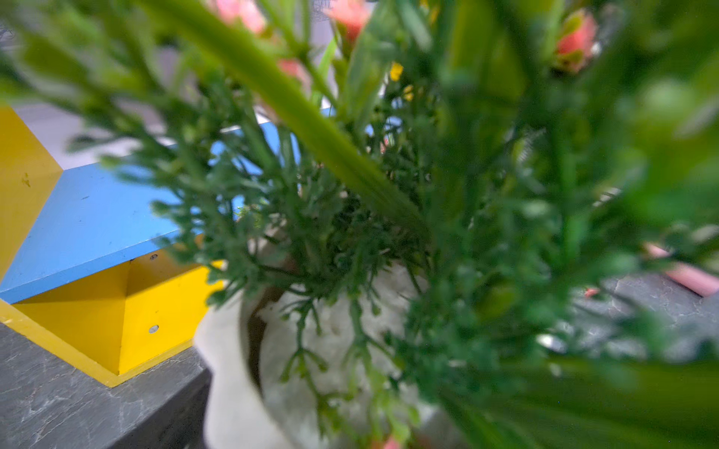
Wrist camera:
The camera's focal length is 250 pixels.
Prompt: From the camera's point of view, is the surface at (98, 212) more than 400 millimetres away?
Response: no

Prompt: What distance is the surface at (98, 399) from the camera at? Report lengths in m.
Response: 0.250 metres

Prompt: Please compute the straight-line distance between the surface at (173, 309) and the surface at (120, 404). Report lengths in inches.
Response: 3.6 inches

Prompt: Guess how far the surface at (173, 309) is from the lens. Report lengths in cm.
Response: 30.9 centimetres

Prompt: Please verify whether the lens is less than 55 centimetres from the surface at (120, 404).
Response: yes

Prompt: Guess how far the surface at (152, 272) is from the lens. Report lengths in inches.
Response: 13.8 inches

